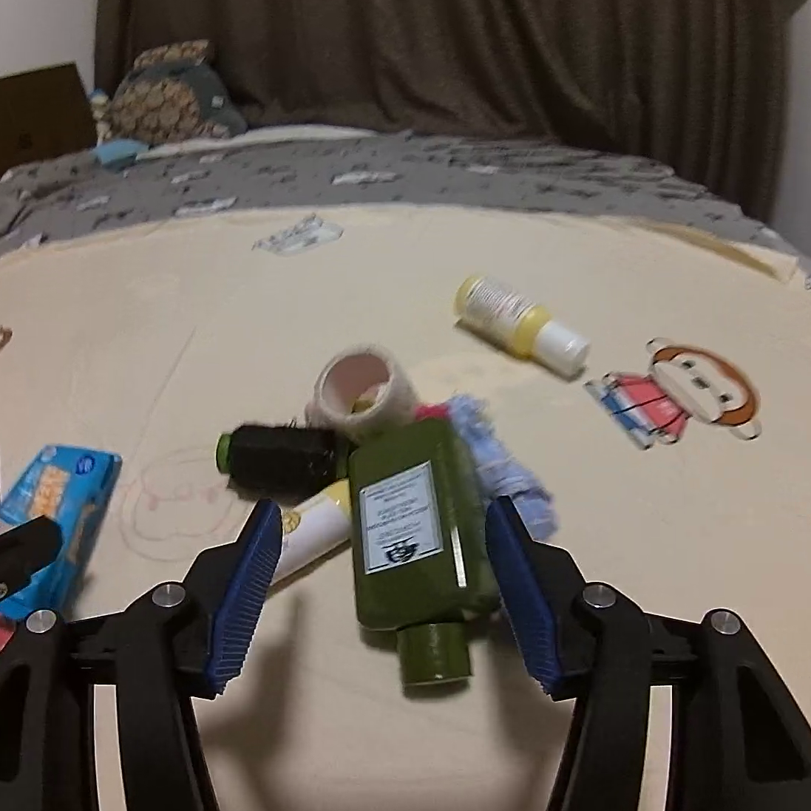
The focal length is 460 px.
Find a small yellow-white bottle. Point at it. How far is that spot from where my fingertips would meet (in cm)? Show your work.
Where the fingertips would meet: pixel (383, 521), depth ≈ 12.9 cm
Small yellow-white bottle: pixel (489, 305), depth ≈ 24.7 cm
Ahead = object depth - fingertip depth = 24.7 - 12.9 = 11.8 cm
Right of the fingertips ≈ 6.1 cm
Down from the fingertips ≈ -8.7 cm
Straight-line distance = sqrt(ahead^2 + right^2 + down^2) = sqrt(11.8^2 + 6.1^2 + (-8.7)^2) = 15.9 cm
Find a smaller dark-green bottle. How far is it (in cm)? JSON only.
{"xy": [419, 559], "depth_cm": 12.0}
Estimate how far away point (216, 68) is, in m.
1.293
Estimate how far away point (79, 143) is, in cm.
118.5
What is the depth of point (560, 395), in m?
0.222
